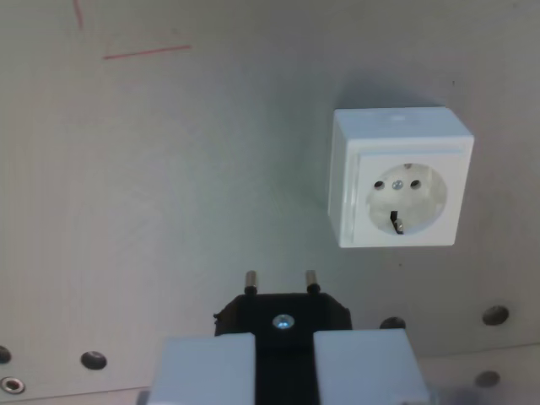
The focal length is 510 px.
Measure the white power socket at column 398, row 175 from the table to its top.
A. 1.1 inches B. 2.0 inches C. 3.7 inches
B.
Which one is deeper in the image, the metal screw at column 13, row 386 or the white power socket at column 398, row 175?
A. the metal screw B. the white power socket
A.
